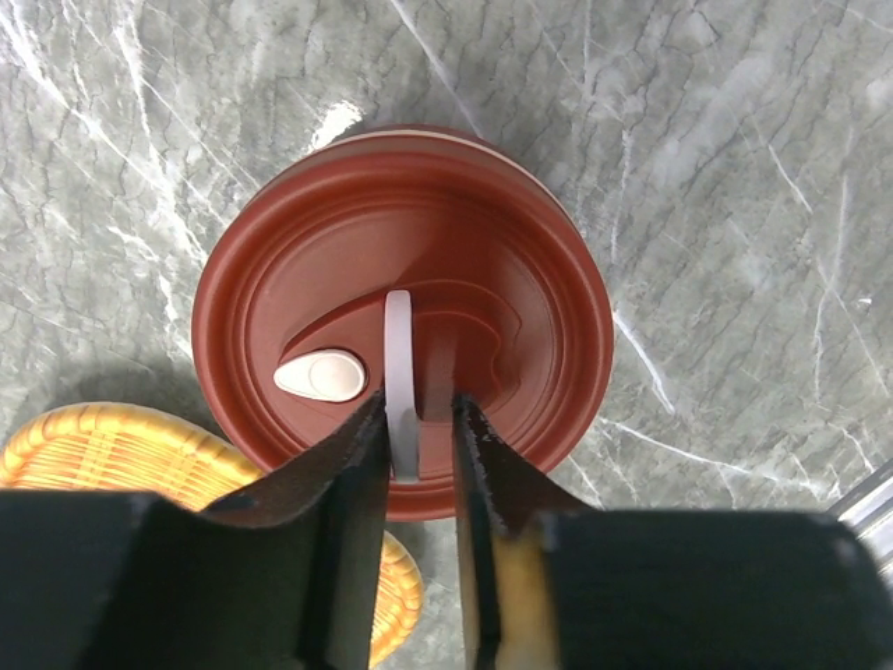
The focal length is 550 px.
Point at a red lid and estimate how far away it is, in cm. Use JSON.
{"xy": [420, 210], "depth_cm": 13.1}
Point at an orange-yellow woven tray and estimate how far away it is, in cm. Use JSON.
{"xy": [91, 445], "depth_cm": 22.4}
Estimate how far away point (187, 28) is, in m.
0.171
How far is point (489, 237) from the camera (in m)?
0.135
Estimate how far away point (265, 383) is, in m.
0.152
